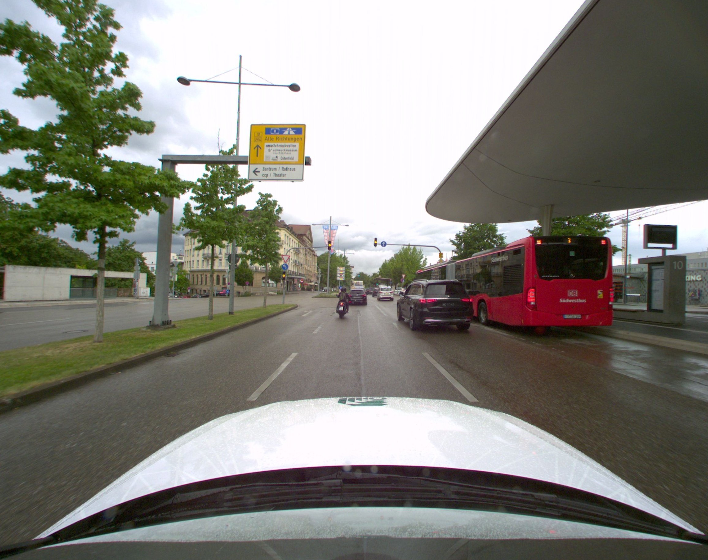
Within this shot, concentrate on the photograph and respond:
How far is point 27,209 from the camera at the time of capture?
6.95 metres

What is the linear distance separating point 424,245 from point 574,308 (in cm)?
2180

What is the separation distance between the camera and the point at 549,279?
8620mm

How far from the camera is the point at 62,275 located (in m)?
29.2

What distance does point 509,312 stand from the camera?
9.74m

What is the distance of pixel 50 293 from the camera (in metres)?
28.4

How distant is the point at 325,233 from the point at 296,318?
37.0 metres

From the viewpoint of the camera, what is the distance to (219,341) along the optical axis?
8556 millimetres

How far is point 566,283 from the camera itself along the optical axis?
8.56m

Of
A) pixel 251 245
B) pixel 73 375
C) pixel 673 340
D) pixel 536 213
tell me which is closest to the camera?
pixel 73 375

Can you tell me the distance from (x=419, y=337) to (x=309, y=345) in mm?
3441

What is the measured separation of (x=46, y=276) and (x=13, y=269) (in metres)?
2.27

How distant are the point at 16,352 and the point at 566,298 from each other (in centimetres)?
1462

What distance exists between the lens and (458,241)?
45532 mm

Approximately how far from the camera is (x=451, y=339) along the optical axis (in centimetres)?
857

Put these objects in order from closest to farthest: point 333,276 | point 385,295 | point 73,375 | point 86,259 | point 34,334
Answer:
point 73,375 < point 34,334 < point 385,295 < point 333,276 < point 86,259

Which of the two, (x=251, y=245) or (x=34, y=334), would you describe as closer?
(x=34, y=334)

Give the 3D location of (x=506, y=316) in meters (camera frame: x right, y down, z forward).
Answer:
(5.18, 1.24, 10.01)

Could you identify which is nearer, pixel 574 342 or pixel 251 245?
pixel 574 342

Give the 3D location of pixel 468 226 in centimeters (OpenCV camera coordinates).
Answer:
(1775, -816, 4585)

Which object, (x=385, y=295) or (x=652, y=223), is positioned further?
(x=385, y=295)

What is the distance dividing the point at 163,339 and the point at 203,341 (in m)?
1.03

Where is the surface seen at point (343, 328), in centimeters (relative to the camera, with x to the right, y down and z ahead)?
(-40, 180, 1115)
